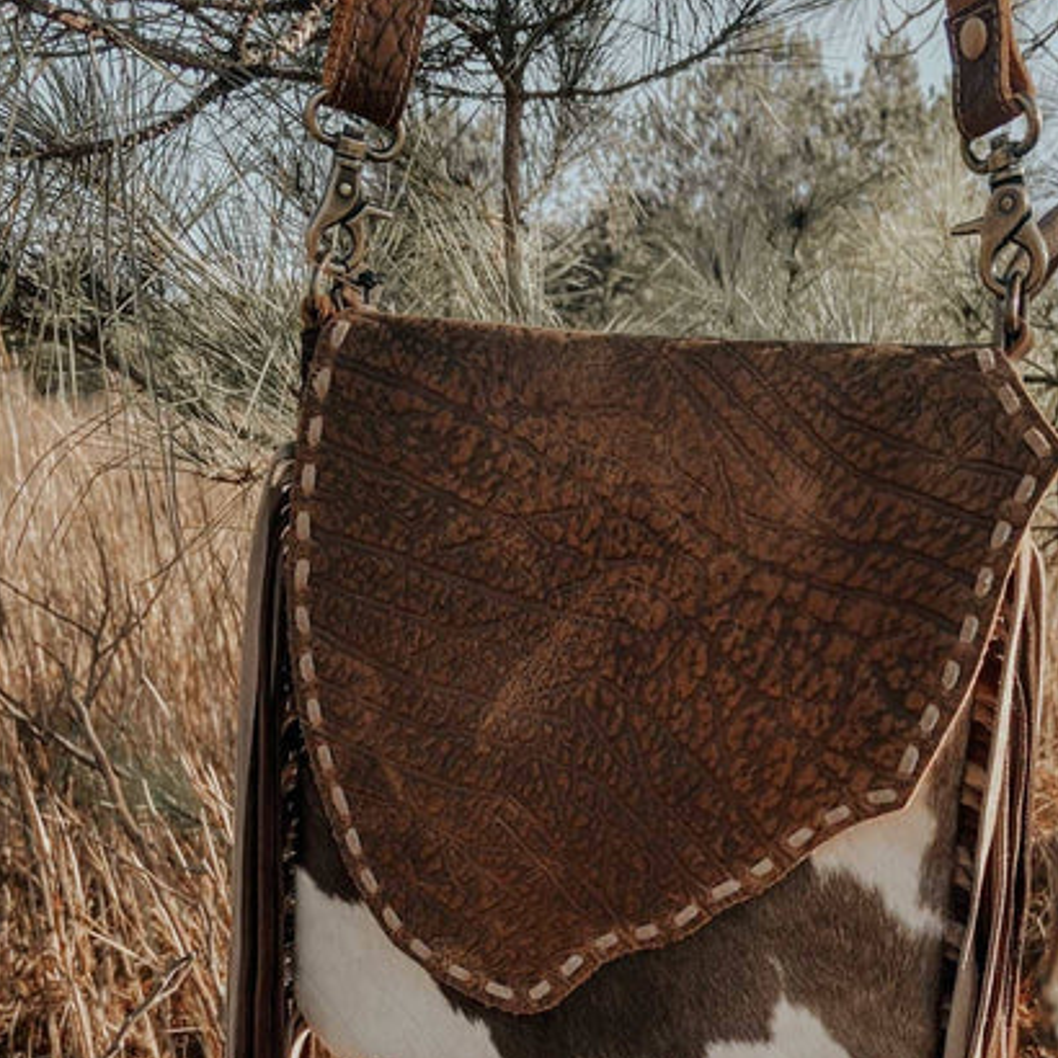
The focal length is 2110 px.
Question: Depth reading at the metal clip @ column 1010, row 246?
Answer: 672 millimetres or so.

Question: Depth to the cowhide panel, please.
Answer: I'd say 730 millimetres.

Question: Say how far the tooled leather @ column 628, row 615 is from pixel column 731, row 641.
Answer: roughly 39 millimetres

Question: Tell me how far into the scene the tooled leather @ column 628, row 615 sits, measured from the camera.
Answer: 708 millimetres from the camera.

Question: Checking: how far is pixel column 465, row 718 from my camera right now?
Answer: It's 747 millimetres away.

Question: For this image, determine the depth of pixel column 731, row 641.
Answer: Somewhere near 690 millimetres.

Question: If I'm looking through this camera, how far away is pixel column 868, row 566?
Answer: 667 millimetres, roughly.

Question: Judging from the image, how far is the metal clip @ column 1010, row 246 from the cowhide panel @ column 690, row 1007?
Answer: I get 273 millimetres.

